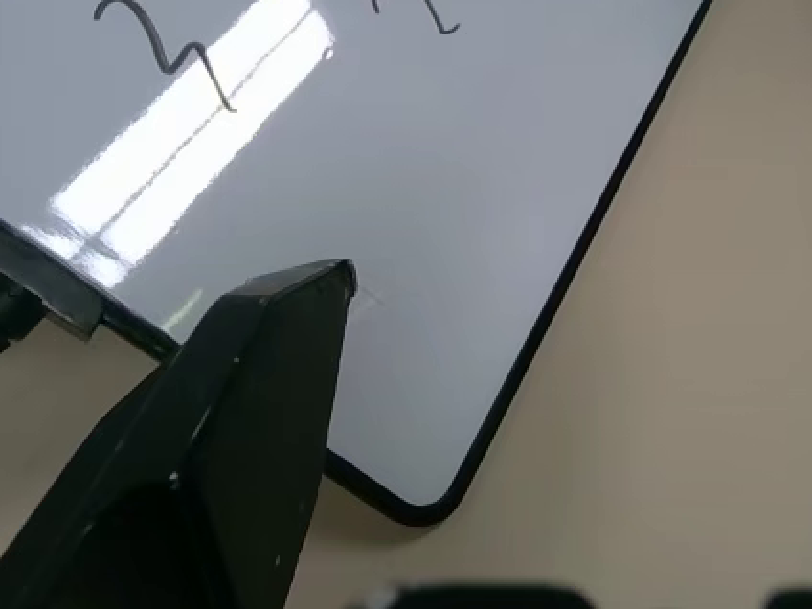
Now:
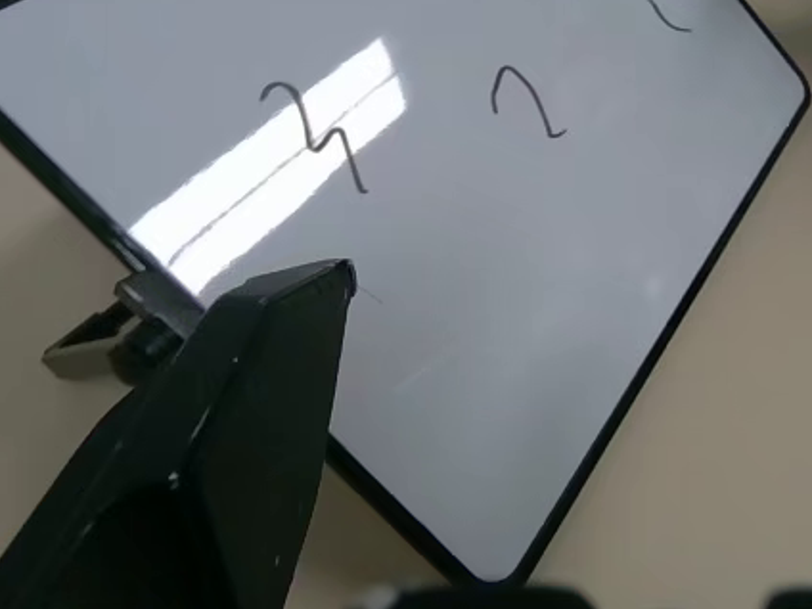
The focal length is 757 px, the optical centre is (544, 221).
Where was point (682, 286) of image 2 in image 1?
[601, 181]
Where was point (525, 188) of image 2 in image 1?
[419, 93]
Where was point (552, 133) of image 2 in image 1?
[443, 29]
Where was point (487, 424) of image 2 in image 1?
[400, 347]
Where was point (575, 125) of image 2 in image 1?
[468, 19]
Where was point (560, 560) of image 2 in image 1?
[493, 476]
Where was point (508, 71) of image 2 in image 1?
out of view
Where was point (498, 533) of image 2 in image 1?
[424, 458]
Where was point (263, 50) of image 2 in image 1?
out of view
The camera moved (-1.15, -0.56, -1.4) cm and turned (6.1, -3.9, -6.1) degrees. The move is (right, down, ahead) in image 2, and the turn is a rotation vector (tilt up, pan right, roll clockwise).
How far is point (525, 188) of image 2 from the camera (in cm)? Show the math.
Match in image 1: (419, 93)
Lens distortion: small
With the camera's turn undone = (419, 93) rotated by (-6.1, 3.9, 6.1) degrees = (482, 166)
Disparity in x = 482 - 525 = -43 px
Pixels from centre = 482 - 544 = -62 px
Depth = (focal length * move right - pixels from centre * move ahead) / disparity = (757 * (-1.15) - (-62) * (-1.4)) / (-43) = (-870.55 - 86.8) / (-43) = -957.35 / (-43) = 22.3 cm
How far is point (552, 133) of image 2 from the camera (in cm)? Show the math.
Match in image 1: (443, 29)
Lens distortion: small
With the camera's turn undone = (443, 29) rotated by (-6.1, 3.9, 6.1) degrees = (513, 107)
Disparity in x = 513 - 552 = -39 px
Pixels from centre = 513 - 544 = -31 px
Depth = (focal length * move right - pixels from centre * move ahead) / disparity = (757 * (-1.15) - (-31) * (-1.4)) / (-39) = (-870.55 - 43.4) / (-39) = -913.95 / (-39) = 23.4 cm
